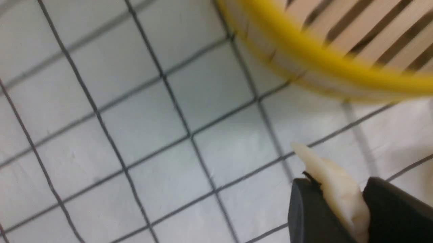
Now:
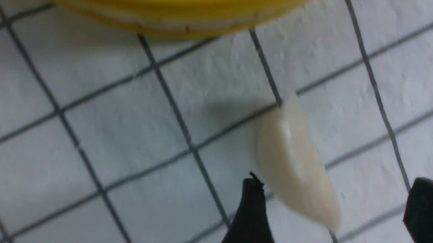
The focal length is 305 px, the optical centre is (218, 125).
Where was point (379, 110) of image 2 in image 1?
out of view
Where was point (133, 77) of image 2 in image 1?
[336, 132]
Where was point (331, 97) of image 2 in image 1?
out of view
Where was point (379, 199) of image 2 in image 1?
out of view
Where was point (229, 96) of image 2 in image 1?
[420, 145]
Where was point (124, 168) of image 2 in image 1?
hidden
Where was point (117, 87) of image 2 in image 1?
[323, 141]
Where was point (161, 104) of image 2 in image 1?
[359, 154]
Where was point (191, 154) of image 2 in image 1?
hidden
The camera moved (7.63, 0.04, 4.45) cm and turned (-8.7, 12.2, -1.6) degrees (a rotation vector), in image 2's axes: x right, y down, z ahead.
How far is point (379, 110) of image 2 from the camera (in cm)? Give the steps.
Match in image 1: out of view, so can't triangulate
Depth by eye ~ 18.4 cm
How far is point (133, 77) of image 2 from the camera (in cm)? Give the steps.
Match in image 1: (336, 132)
Lens distortion: small
Without the rotation = (336, 132) rotated by (8.7, -12.2, 1.6) degrees = (267, 88)
Parallax in x = 267 - 133 = 134 px
Pixels from centre = 267 - 218 = 49 px
Depth = (focal length * move right - pixels from centre * move ahead) / parallax = (305 * 7.63 - 49 * 4.45) / 134 = (2327.15 - 218.05) / 134 = 2109.1 / 134 = 15.7 cm
